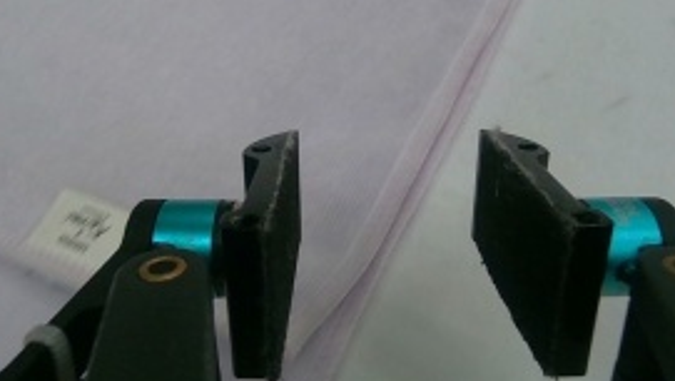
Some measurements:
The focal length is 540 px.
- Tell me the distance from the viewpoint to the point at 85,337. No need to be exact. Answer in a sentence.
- The camera is 3 in from the point at 85,337.
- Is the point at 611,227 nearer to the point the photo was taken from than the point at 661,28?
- Yes
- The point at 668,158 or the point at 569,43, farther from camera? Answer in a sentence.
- The point at 569,43 is more distant.
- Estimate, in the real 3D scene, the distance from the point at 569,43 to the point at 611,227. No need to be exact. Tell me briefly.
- About 5 in, straight-line.
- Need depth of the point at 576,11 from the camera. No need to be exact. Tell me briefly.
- 7 in or so.
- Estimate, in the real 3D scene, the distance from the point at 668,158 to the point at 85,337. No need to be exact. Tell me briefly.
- About 6 in, straight-line.
